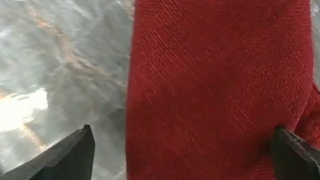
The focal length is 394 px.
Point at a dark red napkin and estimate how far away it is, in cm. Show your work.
Position in the image: (209, 93)
Endpoints: (128, 82), (314, 82)
Span in pixels = 314 - 128 = 186 px
True span ≈ 7.1 cm
Distance = focal length * true span / span in pixels = 394 * 7.1 / 186 = 15.0 cm
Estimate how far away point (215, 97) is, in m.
0.144
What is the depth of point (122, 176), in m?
0.169
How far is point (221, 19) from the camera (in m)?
0.137
